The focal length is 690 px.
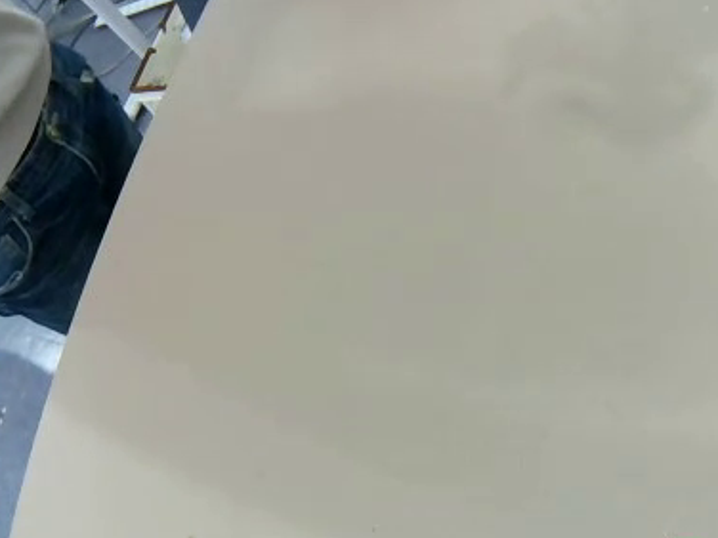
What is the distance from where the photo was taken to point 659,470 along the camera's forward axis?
0.398 metres

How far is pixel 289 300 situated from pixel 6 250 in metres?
0.405

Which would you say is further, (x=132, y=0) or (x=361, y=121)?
(x=132, y=0)

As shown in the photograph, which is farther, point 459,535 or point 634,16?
point 634,16

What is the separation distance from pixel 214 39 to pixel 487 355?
1.429 feet

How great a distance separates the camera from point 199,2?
4.071 feet

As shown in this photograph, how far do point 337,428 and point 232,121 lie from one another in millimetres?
305

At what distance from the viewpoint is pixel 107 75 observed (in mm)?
2015

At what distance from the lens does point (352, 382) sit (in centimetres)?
48.4

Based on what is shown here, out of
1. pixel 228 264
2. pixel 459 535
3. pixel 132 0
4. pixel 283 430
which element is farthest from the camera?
pixel 132 0

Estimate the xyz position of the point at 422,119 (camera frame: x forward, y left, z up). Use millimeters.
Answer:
(558, -51, 124)

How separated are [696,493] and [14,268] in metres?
0.729

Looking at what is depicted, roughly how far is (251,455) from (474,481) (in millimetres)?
163

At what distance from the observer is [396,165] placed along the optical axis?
21.54 inches

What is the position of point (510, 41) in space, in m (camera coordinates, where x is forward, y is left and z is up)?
(0.567, -0.128, 0.200)

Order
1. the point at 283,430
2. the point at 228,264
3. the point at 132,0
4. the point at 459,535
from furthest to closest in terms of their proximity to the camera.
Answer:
1. the point at 132,0
2. the point at 228,264
3. the point at 283,430
4. the point at 459,535

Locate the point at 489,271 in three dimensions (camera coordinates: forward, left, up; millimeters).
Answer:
(488, -93, -1)

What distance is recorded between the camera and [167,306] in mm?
557

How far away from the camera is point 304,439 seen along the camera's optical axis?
477mm

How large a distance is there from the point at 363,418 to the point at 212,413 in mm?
120

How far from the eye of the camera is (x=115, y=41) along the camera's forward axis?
2.079 meters

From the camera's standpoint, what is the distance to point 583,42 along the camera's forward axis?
54.5cm

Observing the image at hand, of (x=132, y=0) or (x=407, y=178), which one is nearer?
(x=407, y=178)
